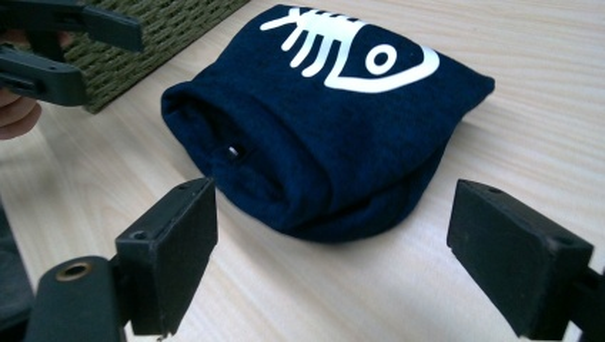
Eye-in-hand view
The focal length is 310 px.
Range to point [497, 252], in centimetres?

I'd say 7.7 cm.

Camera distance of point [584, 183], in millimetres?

Approximately 173 mm.

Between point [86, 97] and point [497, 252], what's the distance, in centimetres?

Roughly 21.3 cm.

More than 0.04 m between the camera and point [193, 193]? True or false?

True

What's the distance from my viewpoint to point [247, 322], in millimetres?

Roughly 178 mm from the viewpoint.

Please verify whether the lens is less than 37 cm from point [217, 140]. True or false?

True

